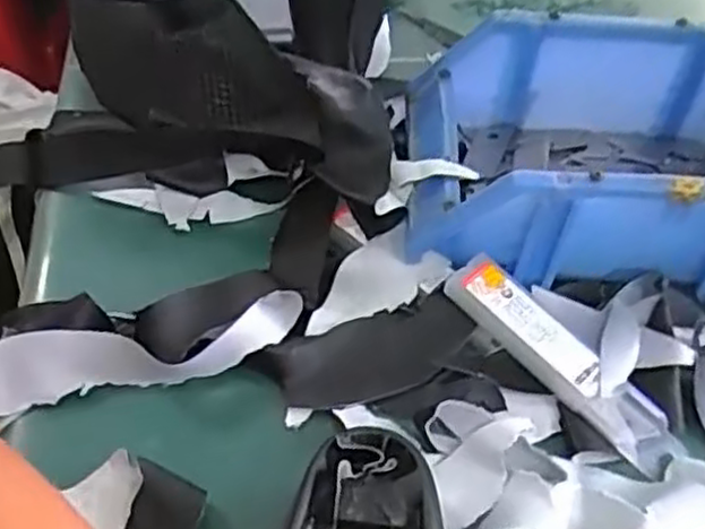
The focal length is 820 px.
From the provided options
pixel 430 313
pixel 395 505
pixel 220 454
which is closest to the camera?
pixel 395 505

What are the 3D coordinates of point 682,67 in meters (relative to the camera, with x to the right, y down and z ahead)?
(0.169, -0.101, 0.429)

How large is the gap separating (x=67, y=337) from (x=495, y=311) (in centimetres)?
18.7

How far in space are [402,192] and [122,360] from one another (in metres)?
0.15

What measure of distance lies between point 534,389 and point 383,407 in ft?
0.22

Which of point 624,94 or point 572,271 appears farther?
point 624,94

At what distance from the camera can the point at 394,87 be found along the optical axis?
0.49 m

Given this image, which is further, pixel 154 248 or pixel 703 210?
pixel 154 248

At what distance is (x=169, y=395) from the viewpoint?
361 mm

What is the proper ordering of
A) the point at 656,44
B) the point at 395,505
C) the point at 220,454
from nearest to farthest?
the point at 395,505, the point at 220,454, the point at 656,44

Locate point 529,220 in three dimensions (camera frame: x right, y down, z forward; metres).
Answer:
(0.077, -0.019, 0.362)

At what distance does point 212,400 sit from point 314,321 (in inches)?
2.28

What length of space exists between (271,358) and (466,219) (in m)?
0.11

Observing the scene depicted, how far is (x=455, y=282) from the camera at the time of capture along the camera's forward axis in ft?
1.24

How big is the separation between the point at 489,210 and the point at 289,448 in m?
0.13

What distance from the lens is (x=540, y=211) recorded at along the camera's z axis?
0.36m

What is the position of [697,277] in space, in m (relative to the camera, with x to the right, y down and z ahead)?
(0.164, 0.006, 0.394)

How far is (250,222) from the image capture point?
427mm

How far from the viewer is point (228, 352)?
352 millimetres

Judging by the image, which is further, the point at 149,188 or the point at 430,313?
the point at 149,188

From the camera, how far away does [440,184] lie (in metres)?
0.39

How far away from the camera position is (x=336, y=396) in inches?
13.94

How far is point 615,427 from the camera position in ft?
1.14
